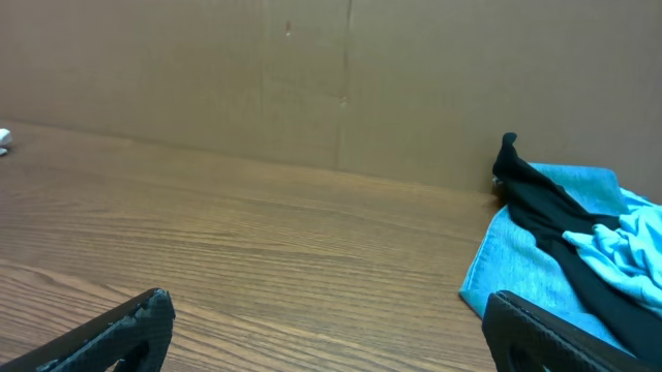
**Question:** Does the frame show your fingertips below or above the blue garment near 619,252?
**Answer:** Below

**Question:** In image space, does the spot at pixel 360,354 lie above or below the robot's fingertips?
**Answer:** Below

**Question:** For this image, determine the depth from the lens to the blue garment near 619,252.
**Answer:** Around 0.380 m

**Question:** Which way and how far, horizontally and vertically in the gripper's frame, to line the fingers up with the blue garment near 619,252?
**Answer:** Right by 0.331 m, down by 0.157 m

